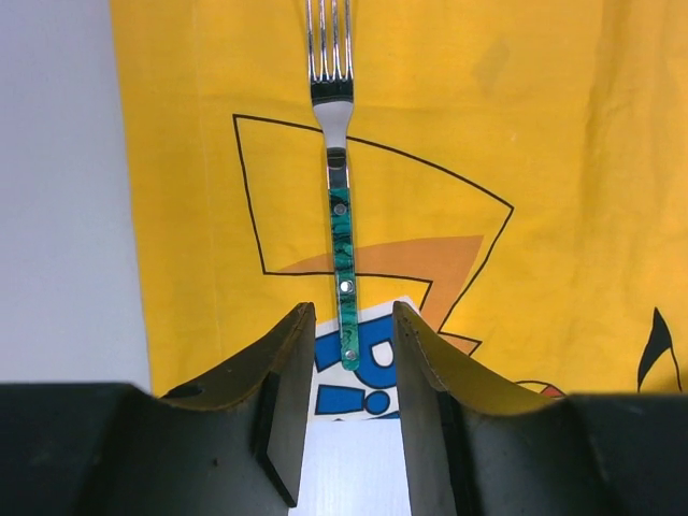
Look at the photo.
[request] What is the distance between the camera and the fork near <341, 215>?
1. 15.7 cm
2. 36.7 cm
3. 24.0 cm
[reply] 3. 24.0 cm
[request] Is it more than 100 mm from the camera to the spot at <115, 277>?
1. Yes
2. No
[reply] 1. Yes
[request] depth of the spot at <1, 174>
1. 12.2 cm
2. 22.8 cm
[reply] 2. 22.8 cm
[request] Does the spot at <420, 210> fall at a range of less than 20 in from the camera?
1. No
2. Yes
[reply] 2. Yes
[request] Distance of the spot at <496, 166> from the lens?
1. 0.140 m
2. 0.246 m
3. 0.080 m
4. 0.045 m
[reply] 2. 0.246 m
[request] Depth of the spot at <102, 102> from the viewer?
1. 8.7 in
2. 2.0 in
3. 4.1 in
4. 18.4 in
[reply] 1. 8.7 in
